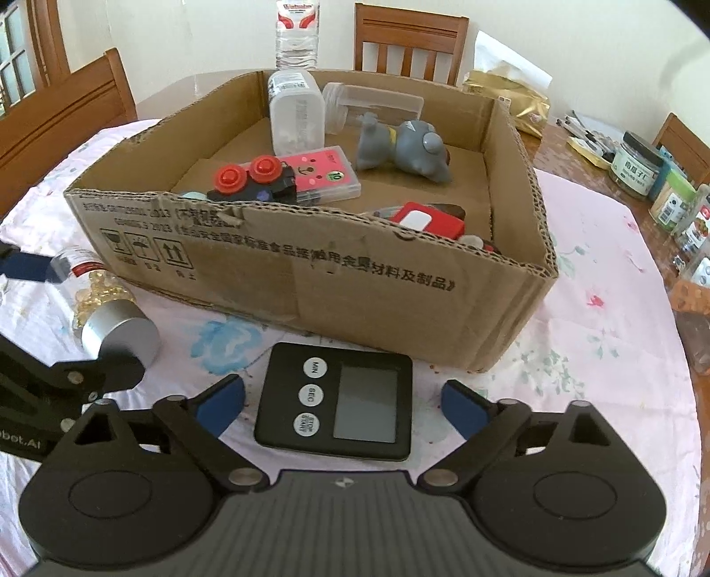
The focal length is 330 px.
Question: Where along the depth axis is pixel (541,267), counting from the camera?
A) 17.0 cm
B) 51.4 cm
C) 9.8 cm
D) 29.6 cm
Answer: C)

Question: What's the z-distance of pixel (546,141) from the camera?
A) 36.4 cm
B) 19.0 cm
C) 5.2 cm
D) 9.9 cm
Answer: A)

Question: how much further is pixel (297,100) than pixel (363,259) from the cam
A) 2.4 cm
B) 9.3 cm
C) 1.2 cm
D) 4.7 cm
Answer: B)

Question: Hey, which is nearer the camera, pixel (490,282) or pixel (390,117)?
A) pixel (490,282)
B) pixel (390,117)
Answer: A)

Question: At what distance from the camera does pixel (269,328) appear?
A) 17.1 cm
B) 8.9 cm
Answer: A)

Question: Based on this photo, what's the distance between pixel (297,100) and pixel (269,328)?
A) 71.2 cm
B) 148.1 cm
C) 16.5 cm
D) 34.2 cm
Answer: C)

Question: What's the length of the vector from pixel (490,282) to pixel (363,259)?
A) 4.4 cm
B) 8.9 cm
C) 2.2 cm
D) 1.1 cm
Answer: A)

